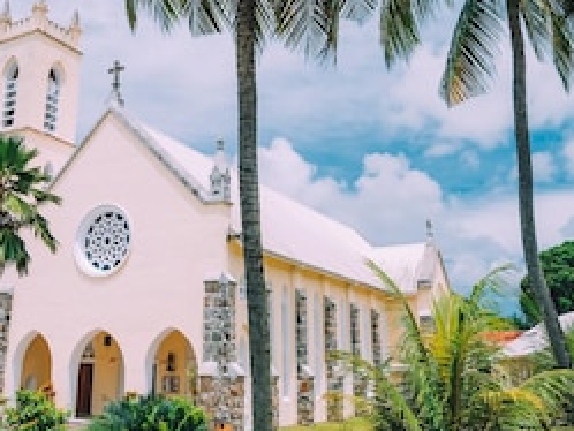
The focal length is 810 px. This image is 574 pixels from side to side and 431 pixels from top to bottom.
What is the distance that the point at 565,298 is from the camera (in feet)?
209

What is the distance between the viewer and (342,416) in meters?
30.9

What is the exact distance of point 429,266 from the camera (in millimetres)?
42540

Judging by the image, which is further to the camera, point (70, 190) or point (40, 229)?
point (70, 190)

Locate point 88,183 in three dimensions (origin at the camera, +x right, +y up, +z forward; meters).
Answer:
(-7.06, 1.13, 28.27)

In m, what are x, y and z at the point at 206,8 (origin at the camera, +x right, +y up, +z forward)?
(-0.97, 2.50, 9.54)

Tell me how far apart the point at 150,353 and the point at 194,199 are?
5.06 meters

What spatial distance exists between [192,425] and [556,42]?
377 inches

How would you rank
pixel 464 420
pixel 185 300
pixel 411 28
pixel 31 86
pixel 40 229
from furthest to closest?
pixel 31 86, pixel 185 300, pixel 40 229, pixel 411 28, pixel 464 420

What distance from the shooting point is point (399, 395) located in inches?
365

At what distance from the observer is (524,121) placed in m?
11.4

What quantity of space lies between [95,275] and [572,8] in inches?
760

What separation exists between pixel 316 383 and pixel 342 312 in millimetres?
4518

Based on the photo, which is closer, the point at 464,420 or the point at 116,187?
the point at 464,420

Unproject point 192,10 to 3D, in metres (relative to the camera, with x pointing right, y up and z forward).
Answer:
(-1.16, 2.51, 9.67)

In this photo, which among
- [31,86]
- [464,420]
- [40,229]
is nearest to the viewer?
[464,420]

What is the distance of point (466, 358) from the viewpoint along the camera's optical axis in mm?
9158

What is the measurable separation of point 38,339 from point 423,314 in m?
17.1

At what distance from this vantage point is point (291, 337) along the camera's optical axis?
28.9 m

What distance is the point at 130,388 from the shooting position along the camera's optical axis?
2593cm

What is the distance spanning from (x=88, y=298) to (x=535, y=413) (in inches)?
805

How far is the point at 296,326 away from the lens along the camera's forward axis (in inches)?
1156
